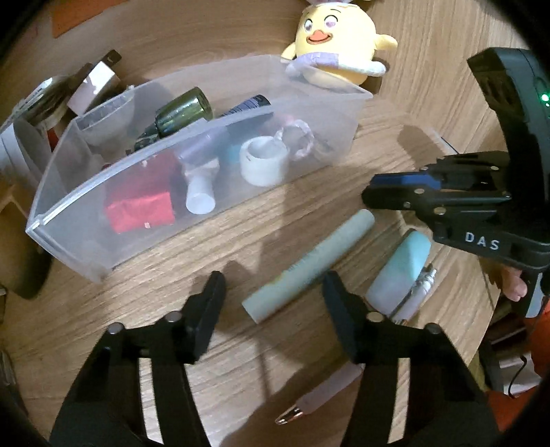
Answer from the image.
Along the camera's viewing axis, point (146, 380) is 0.083 metres out.
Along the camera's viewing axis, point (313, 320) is 0.113 metres out.
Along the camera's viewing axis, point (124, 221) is 0.101 metres out.
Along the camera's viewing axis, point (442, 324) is 0.104 metres out.
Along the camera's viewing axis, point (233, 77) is 0.210 metres out.
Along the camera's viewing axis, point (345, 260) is 0.136 metres out.
